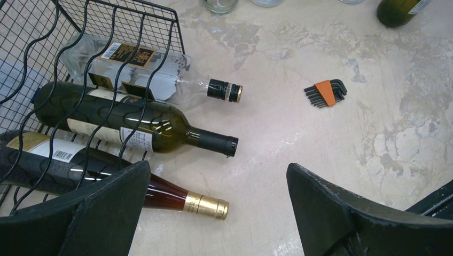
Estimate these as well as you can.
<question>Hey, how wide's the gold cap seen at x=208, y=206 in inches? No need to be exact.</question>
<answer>1 inch</answer>
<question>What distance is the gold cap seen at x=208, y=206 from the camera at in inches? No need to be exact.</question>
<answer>13 inches</answer>
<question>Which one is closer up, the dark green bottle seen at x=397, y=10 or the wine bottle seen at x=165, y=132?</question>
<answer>The wine bottle</answer>
